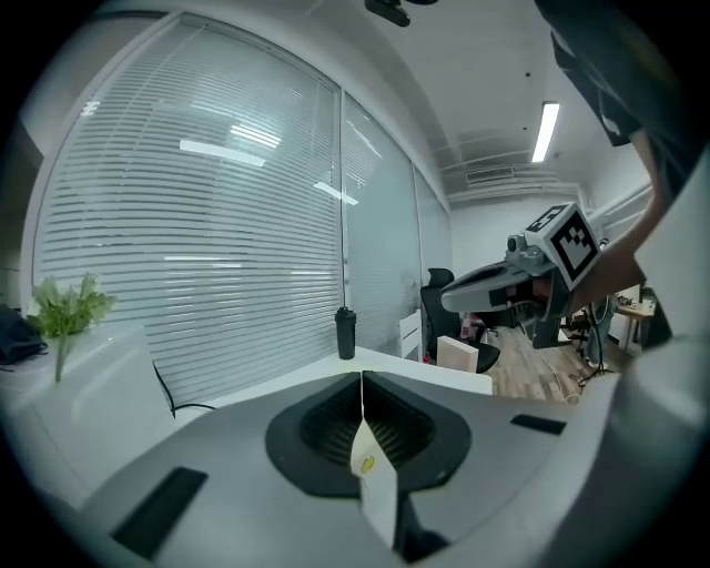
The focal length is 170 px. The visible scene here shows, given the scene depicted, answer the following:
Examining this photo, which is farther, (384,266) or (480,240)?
(480,240)

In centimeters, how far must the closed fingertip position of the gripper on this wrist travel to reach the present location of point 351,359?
60.0

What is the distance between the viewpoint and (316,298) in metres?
0.69

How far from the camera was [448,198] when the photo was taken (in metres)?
3.22

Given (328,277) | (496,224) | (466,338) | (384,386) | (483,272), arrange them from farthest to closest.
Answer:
1. (496,224)
2. (466,338)
3. (328,277)
4. (483,272)
5. (384,386)

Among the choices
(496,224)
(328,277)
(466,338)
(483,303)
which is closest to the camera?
(483,303)

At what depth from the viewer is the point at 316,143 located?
0.65 m

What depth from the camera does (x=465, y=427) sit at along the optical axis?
1.62 inches

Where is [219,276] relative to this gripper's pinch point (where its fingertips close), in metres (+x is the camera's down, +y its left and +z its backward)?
(-0.082, 0.413, -0.295)

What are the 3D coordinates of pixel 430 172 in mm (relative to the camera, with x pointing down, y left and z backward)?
(-1799, -1148, -2204)

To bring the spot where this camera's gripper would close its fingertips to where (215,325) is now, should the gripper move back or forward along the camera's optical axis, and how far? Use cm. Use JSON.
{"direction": "forward", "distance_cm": 28.2}

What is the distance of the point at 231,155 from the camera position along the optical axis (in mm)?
389

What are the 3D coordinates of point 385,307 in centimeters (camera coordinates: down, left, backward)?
(14.3, -18.5, -110.5)

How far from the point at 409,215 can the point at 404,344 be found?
1168mm

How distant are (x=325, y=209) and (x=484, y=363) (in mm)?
1503

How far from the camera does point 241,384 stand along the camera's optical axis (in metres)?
0.42

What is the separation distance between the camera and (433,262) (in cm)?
208.3

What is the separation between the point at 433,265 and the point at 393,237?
1.12 meters

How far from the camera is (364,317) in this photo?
3.025 ft

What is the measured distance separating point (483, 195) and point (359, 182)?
3.64m

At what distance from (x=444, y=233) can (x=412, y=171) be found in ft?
5.20

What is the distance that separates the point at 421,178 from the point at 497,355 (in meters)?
2.15

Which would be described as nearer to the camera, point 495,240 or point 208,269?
point 208,269

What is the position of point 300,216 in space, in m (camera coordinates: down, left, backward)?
(-0.277, 0.230, -0.614)

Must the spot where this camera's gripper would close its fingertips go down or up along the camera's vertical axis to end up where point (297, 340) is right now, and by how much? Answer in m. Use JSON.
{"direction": "down", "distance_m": 0.154}

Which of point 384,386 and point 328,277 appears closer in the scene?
point 384,386

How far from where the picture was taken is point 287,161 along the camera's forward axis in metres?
0.55
